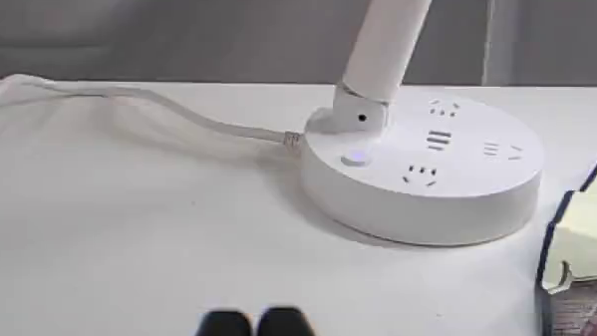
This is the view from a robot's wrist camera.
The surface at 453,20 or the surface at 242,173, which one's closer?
the surface at 242,173
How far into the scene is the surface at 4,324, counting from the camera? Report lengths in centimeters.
43.1 centimetres
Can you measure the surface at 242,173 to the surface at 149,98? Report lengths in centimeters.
12.1 centimetres
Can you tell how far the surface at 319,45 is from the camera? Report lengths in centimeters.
145.8 centimetres
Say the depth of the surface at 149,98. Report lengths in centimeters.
65.2 centimetres
